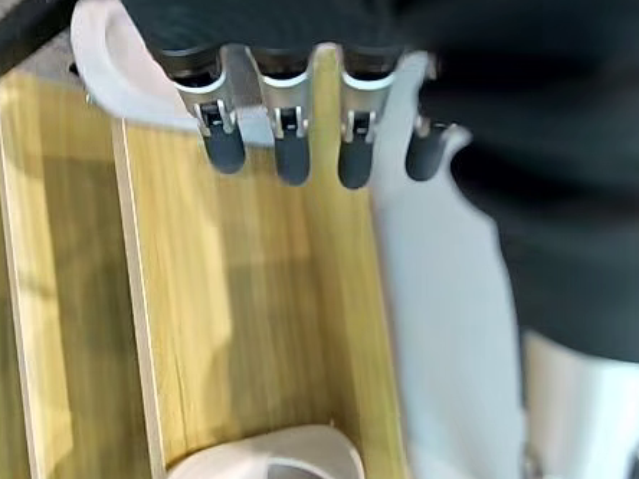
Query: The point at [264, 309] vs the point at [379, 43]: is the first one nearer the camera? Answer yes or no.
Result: No.
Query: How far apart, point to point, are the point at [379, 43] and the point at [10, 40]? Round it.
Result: 39 centimetres.
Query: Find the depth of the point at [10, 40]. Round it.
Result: 36 centimetres.
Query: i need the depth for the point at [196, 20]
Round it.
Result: 8 centimetres.
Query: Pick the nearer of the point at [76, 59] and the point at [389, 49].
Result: The point at [389, 49].
